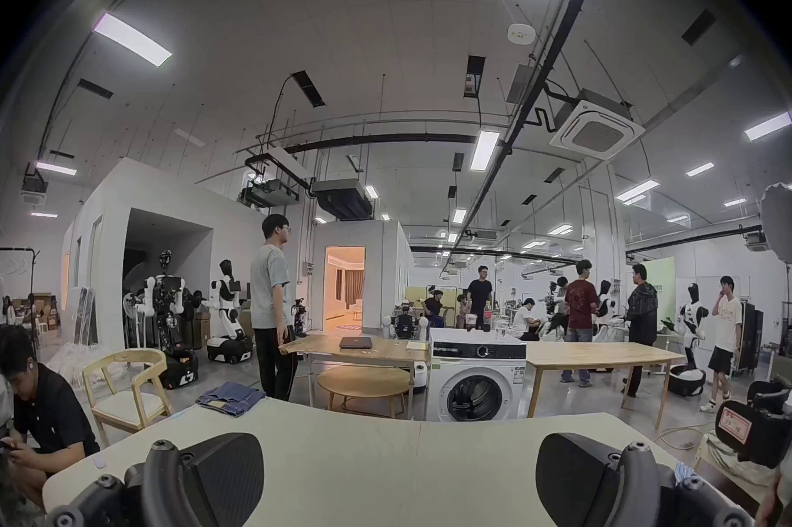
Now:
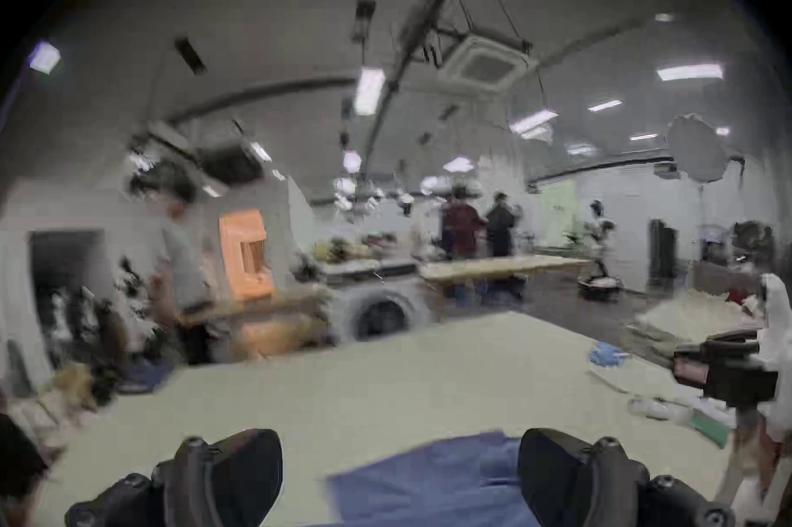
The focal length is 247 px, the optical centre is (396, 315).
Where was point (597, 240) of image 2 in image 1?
[691, 328]
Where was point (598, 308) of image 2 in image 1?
[680, 403]
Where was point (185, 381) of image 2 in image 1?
[269, 413]
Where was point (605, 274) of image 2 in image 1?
[693, 365]
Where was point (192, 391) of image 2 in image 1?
[275, 426]
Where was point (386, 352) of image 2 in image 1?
[481, 439]
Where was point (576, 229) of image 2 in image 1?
[670, 313]
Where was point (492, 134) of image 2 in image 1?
[596, 200]
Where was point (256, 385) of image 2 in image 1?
[345, 443]
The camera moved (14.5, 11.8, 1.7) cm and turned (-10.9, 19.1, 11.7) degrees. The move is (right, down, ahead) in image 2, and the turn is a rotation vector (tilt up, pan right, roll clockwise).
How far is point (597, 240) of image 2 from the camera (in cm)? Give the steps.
Match in image 1: (691, 328)
Lens distortion: too large to triangulate
Depth: about 277.5 cm
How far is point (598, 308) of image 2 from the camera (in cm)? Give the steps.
Match in image 1: (680, 403)
Lens distortion: too large to triangulate
Depth: about 289.2 cm
